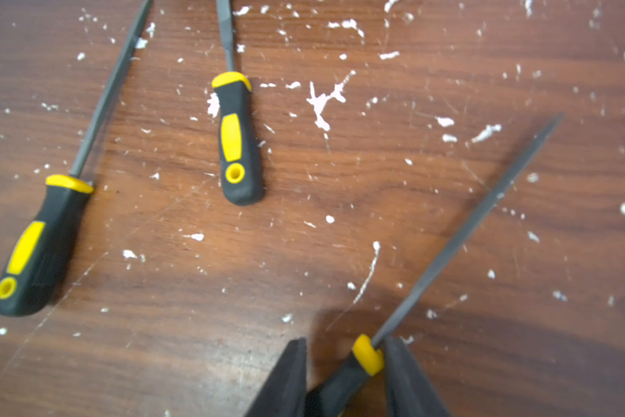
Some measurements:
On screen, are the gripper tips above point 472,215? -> no
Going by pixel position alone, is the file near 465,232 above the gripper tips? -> yes
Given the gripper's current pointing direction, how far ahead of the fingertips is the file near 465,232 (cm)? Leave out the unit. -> 3.2
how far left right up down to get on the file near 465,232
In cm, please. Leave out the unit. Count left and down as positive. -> -5.7, -3.0
